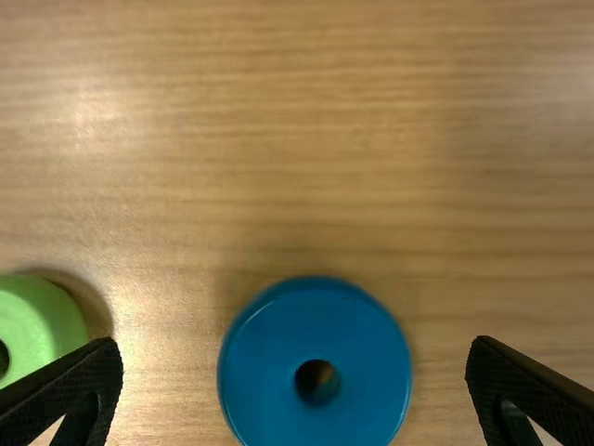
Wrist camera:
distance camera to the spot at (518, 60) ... 14 centimeters
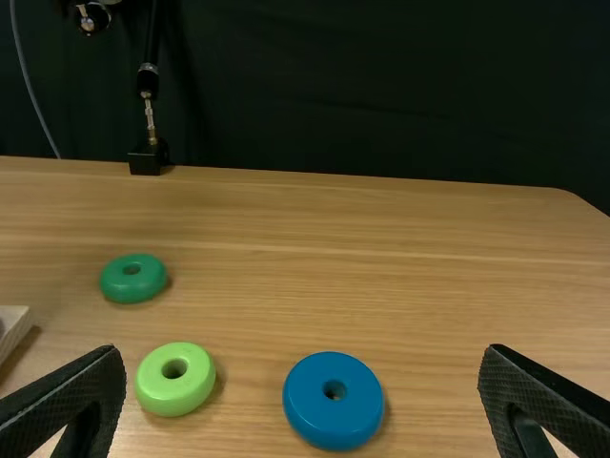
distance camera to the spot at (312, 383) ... 25 centimeters
